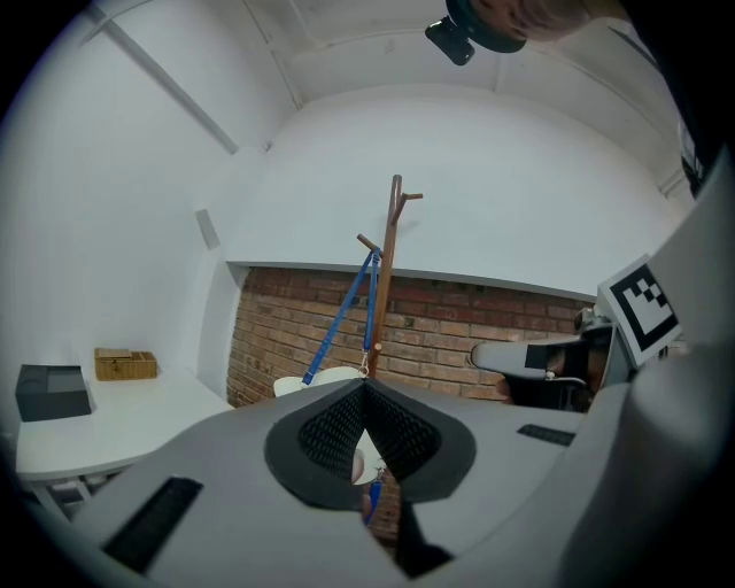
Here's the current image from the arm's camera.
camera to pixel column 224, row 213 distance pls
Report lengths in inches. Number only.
29.9
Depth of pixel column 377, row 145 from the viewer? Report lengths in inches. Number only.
28.0
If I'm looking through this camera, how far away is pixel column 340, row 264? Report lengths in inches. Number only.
24.6
